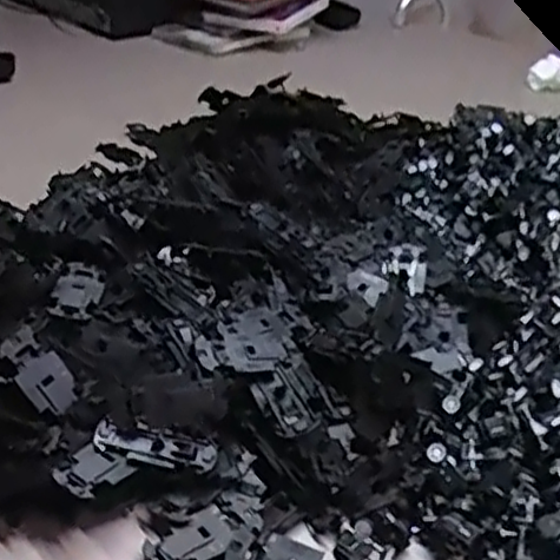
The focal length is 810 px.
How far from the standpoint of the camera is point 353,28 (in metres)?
1.374

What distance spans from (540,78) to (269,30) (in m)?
0.382

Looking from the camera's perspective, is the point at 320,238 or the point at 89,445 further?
the point at 320,238

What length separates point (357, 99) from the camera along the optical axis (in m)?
1.437

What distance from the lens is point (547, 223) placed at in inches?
27.08

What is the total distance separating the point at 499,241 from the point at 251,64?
27.12 inches

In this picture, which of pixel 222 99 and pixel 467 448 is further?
pixel 222 99

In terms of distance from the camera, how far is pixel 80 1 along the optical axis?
126.3 cm

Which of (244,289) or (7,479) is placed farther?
(244,289)

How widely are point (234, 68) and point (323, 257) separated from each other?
716mm

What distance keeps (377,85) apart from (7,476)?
3.751ft

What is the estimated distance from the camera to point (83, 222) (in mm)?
556

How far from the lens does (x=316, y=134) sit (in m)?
0.800

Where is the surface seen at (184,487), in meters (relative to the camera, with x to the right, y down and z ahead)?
(-0.053, 0.115, 0.433)

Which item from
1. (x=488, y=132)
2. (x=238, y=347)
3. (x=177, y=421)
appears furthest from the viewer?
(x=488, y=132)

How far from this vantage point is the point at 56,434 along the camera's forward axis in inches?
17.62

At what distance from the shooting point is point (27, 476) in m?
0.415

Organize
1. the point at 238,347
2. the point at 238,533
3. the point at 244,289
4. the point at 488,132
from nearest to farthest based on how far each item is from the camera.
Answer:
the point at 238,533 → the point at 238,347 → the point at 244,289 → the point at 488,132

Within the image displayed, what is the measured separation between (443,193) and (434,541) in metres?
0.392

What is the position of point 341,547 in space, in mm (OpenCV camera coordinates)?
(32, 137, 403)

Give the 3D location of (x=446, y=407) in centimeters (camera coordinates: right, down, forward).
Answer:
(9.4, 7.4, 47.0)

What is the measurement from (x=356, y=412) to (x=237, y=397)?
76 mm

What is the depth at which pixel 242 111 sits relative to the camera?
32.56 inches
